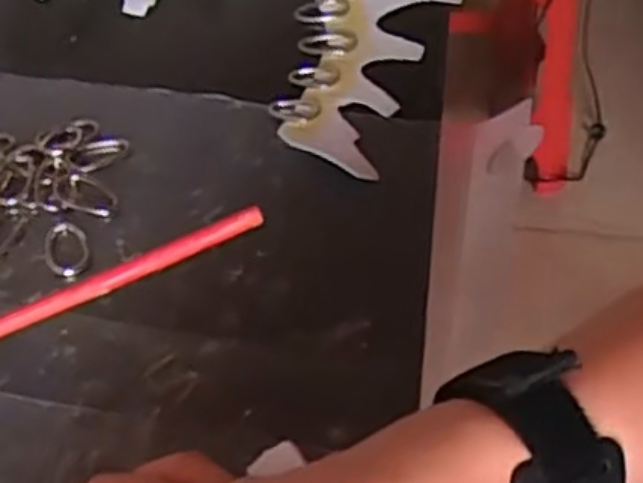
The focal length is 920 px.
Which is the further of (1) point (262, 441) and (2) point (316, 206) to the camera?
(2) point (316, 206)

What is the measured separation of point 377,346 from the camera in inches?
15.26

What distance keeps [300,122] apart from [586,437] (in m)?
0.273

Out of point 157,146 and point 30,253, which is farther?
point 157,146

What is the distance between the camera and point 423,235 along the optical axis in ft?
1.432

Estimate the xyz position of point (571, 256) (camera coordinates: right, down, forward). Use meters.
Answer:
(0.395, 0.024, 1.480)

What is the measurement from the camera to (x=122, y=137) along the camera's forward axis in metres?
0.480

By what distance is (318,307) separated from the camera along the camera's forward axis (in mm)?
402

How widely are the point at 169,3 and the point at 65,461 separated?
1.119ft

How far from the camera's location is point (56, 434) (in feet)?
1.166

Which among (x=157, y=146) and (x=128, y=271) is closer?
(x=128, y=271)

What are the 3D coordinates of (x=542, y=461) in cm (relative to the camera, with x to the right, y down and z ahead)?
(5.9, 5.9, 25.0)

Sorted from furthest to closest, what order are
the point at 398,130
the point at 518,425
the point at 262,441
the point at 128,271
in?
the point at 398,130
the point at 262,441
the point at 128,271
the point at 518,425

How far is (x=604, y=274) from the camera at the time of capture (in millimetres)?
1468

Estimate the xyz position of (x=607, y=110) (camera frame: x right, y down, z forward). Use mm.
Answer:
(535, -245, 1752)

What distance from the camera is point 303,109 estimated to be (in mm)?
496

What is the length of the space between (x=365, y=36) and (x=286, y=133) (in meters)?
0.098

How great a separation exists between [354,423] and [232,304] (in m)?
0.080

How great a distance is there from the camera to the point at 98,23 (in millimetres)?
568

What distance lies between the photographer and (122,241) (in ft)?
1.403

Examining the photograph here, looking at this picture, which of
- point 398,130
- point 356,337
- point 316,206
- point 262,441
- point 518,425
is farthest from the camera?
point 398,130

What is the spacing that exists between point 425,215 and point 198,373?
0.460ft

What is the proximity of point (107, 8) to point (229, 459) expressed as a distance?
33.8cm
